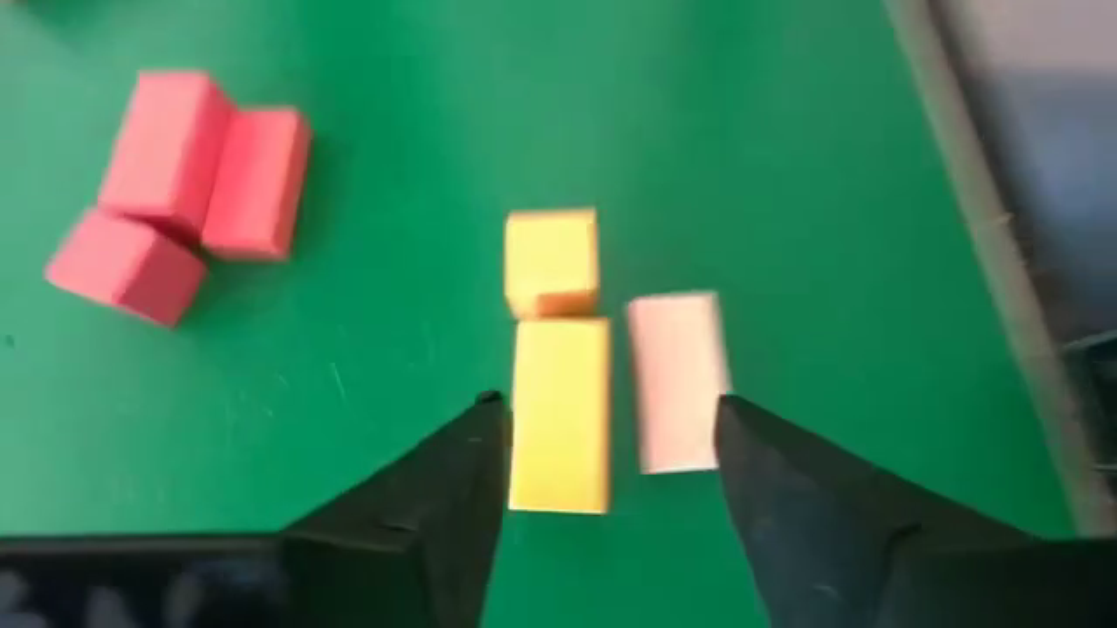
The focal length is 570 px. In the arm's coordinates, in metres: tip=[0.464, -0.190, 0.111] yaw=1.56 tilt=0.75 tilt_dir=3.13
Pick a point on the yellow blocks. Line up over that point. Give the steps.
Yellow blocks: pixel (559, 410)
Going straight down, the gripper lands at: (598, 466)
Offset right in the picture ≈ -0.012 m
Offset up in the picture ≈ 0.016 m
Picture right, in the arm's axes = (cos(yaw), sin(yaw)) = (cos(1.56), sin(1.56)) = (0.011, 1.000)
Picture up, in the arm's axes = (-sin(yaw), cos(yaw)) = (-1.000, 0.011)
Move = offset right × picture right + offset up × picture up = -0.012 × (0.011, 1.000) + 0.016 × (-1.000, 0.011) = (-0.016, -0.012) m
New position = tip + move = (0.464, -0.190) + (-0.016, -0.012) = (0.448, -0.202) m
Length of the move = √((-0.016)² + (-0.012)²) = 0.02000 m
Lined up before the move (within 0.02 m)? 0.02000 ≥ 0.02, so no
